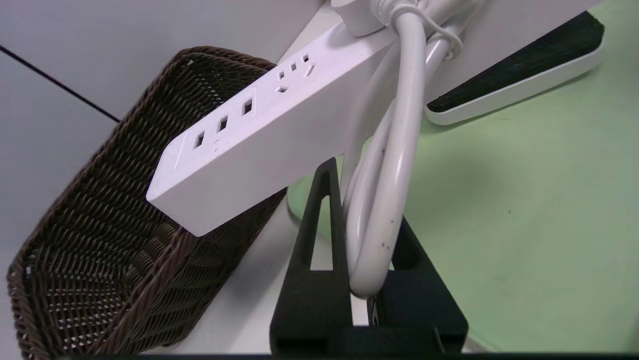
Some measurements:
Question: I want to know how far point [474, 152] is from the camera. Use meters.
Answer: Close to 0.255 m.

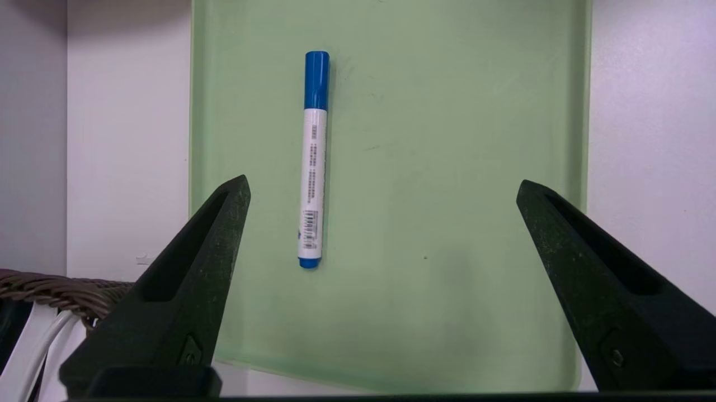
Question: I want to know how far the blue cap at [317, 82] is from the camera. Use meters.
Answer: Close to 0.237 m.

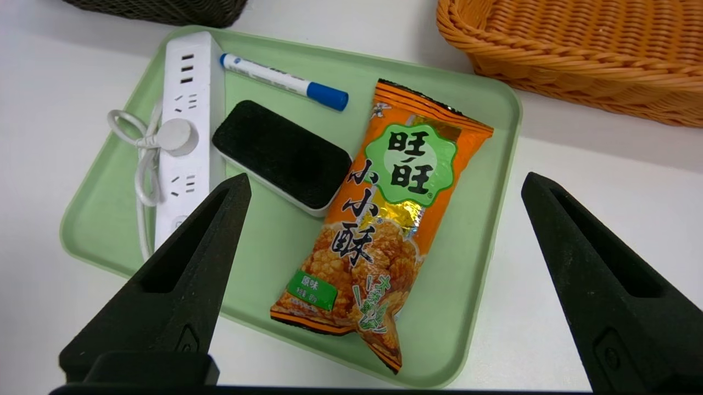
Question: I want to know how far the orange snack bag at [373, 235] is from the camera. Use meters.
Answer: Close to 0.246 m.

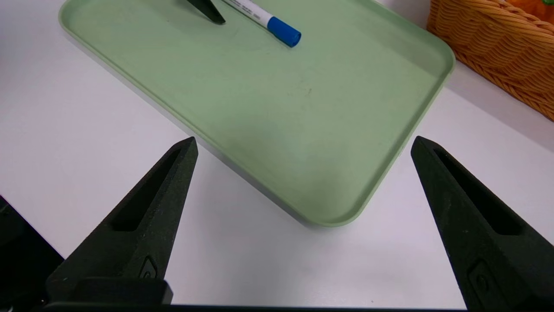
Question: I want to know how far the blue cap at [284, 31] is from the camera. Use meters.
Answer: Close to 0.309 m.

